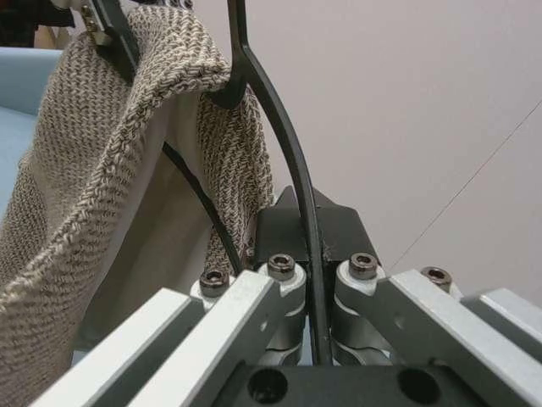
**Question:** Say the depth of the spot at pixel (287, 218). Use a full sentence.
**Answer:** The distance from the camera to the spot at pixel (287, 218) is 15.9 centimetres.

